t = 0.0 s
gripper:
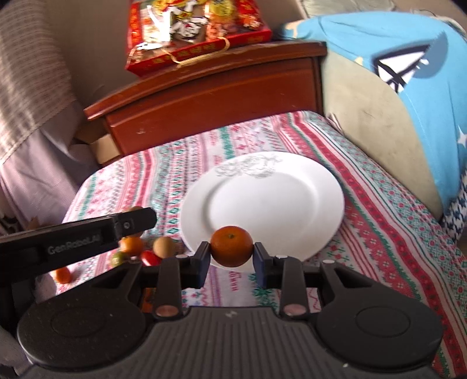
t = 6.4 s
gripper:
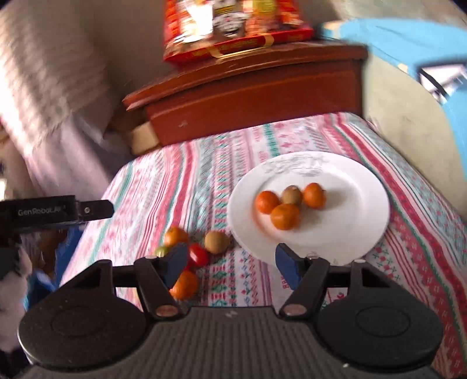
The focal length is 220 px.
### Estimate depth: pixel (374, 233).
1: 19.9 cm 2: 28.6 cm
1: 19.9 cm

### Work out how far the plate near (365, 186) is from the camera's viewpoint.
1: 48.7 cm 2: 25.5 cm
2: 25.5 cm

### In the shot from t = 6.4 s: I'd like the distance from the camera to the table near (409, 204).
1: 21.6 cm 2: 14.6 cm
1: 21.6 cm

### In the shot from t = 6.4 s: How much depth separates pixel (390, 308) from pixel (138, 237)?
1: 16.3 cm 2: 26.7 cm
2: 26.7 cm

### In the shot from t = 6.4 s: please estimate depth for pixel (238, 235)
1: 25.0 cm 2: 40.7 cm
1: 25.0 cm

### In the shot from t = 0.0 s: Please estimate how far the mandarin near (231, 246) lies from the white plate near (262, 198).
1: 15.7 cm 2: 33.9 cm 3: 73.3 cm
1: 15.7 cm

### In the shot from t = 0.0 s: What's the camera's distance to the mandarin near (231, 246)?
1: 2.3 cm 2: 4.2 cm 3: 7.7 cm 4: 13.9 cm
4: 13.9 cm

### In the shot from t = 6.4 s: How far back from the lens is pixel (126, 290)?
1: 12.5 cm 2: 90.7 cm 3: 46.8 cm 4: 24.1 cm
4: 24.1 cm

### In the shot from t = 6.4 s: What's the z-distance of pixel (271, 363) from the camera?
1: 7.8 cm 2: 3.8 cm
2: 3.8 cm

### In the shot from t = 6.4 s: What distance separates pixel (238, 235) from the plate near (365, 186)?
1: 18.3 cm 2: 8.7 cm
1: 18.3 cm

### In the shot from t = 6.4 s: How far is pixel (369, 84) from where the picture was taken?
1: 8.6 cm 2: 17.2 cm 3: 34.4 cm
3: 34.4 cm

